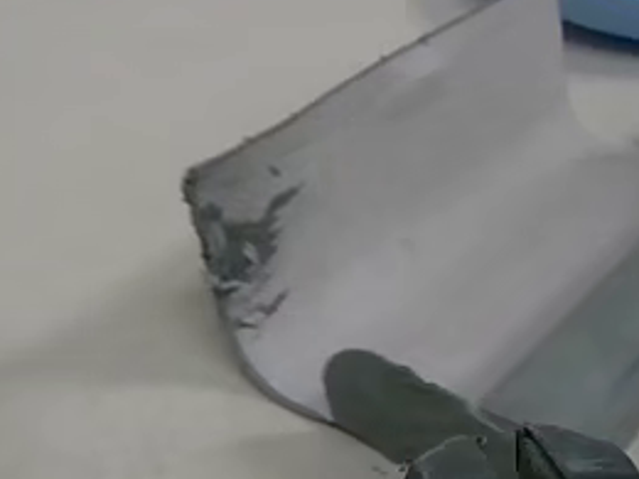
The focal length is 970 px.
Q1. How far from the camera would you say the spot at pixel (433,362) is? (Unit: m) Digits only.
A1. 0.219

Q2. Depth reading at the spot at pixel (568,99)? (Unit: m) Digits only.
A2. 0.296

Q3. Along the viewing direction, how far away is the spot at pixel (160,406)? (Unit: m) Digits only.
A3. 0.213

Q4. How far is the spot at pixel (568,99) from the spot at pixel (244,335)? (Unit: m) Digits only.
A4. 0.134

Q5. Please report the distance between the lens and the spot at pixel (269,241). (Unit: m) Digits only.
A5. 0.226

